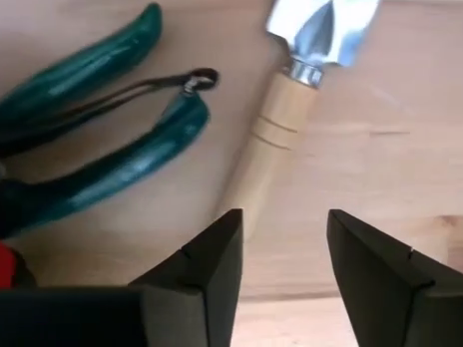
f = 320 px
> Determine how far the end effector tips are from the green-handled pruners at (124, 168).
5.9 cm
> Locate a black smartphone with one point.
Not in this picture
> I'd like to know the vertical offset, gripper frame, from my fingers' line to the trowel at (284, 98).
4.0 cm up
